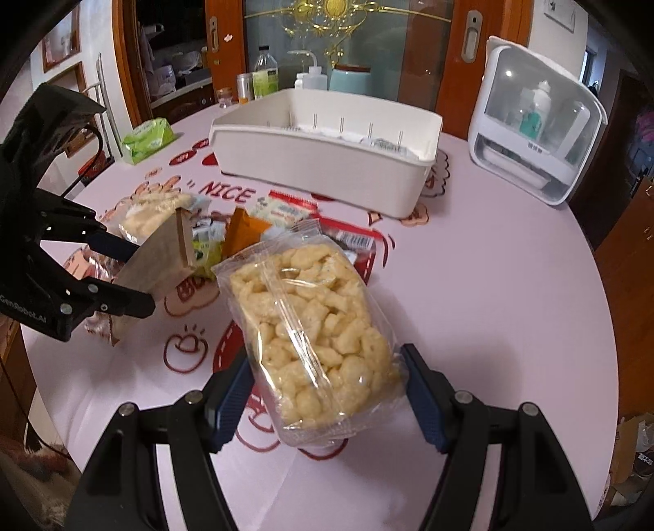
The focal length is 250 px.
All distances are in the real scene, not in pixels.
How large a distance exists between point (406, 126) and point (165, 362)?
0.496 meters

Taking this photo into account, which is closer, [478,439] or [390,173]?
[478,439]

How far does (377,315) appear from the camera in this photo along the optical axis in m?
0.103

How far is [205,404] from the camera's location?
66 mm

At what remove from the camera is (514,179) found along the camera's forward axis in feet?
1.228

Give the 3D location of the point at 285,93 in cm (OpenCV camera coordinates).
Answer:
(-8.6, -37.9, 39.6)

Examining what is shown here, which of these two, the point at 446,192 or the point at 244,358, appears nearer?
the point at 244,358

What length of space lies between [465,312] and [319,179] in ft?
0.721

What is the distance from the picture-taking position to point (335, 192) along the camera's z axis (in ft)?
0.947

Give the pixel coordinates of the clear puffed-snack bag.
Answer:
[315,335]

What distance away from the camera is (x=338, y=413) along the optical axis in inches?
3.14

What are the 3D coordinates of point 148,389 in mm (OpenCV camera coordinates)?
(-155, 94, 161)

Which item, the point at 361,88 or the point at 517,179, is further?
the point at 361,88

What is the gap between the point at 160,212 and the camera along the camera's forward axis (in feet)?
0.818

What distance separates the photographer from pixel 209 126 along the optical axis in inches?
19.51

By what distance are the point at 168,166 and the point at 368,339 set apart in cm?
49.9

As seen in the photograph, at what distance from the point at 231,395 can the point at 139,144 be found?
25.10 inches

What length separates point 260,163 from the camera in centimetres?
29.7
